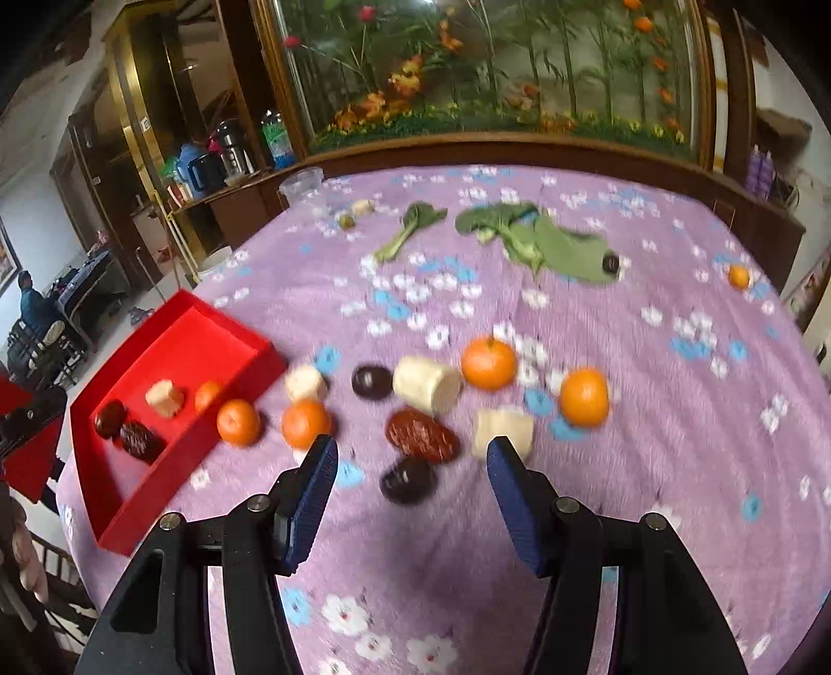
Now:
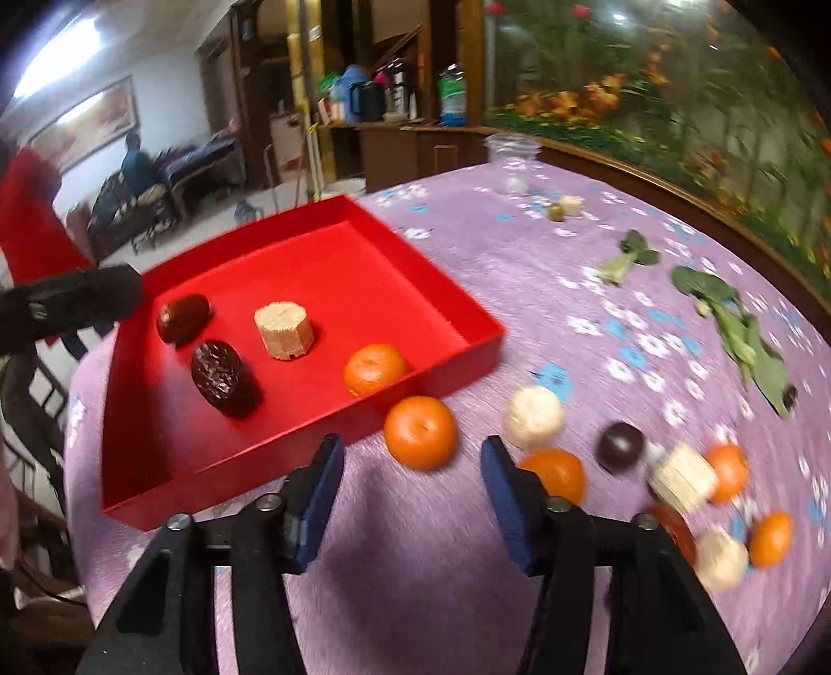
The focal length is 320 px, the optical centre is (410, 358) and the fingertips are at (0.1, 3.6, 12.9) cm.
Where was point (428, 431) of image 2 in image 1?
[234, 420]
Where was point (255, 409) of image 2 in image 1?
[163, 452]
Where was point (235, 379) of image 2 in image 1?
[145, 438]
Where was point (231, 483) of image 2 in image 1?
[160, 495]
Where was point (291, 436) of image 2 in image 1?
[174, 454]
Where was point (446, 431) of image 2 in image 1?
[249, 416]
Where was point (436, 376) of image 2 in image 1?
[240, 387]
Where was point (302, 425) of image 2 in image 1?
[174, 442]
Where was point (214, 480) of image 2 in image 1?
[149, 497]
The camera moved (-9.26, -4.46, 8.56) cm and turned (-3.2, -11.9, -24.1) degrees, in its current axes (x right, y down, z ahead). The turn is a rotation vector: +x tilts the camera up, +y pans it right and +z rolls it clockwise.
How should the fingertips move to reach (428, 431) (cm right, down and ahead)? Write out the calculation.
Same point in image 1: (234, 420)
Lens distortion: too large to triangulate
Estimated depth ≈ 13.4 cm
Right of the camera = (x − centre x) × depth / focal length = (428 − 410) × 13.4 / 320 = 0.8 cm
Down from the camera = (y − centre y) × depth / focal length = (431 − 358) × 13.4 / 320 = 3.1 cm
Offset = (right, down, depth) − fingertips = (0.8, 3.1, 13.4) − (0.1, 3.6, 12.9) = (0.7, -0.5, 0.5) cm
If I closed now, would that point be between the fingertips? maybe
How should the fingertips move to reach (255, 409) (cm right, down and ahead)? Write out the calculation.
Same point in image 1: (163, 452)
Lens distortion: too large to triangulate
Estimated depth ≈ 16.6 cm
Right of the camera ≈ -8.9 cm
Down from the camera ≈ 2.9 cm
Offset = (right, down, depth) − fingertips = (-8.9, 2.9, 16.6) − (0.1, 3.6, 12.9) = (-9.0, -0.7, 3.7) cm
If I closed now, would that point be between the fingertips? no
